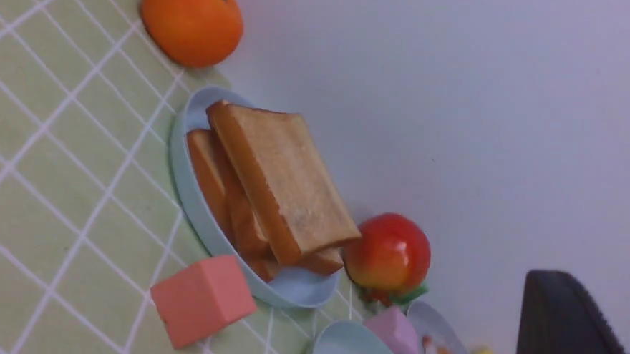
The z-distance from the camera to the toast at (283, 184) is 17.4 inches.
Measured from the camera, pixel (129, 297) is 13.1 inches away.
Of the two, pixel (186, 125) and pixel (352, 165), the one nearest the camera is pixel (186, 125).
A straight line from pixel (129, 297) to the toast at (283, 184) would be 5.6 inches long.
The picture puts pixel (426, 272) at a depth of 23.1 inches.
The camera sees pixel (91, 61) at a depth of 16.1 inches.
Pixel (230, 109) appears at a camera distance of 17.1 inches.
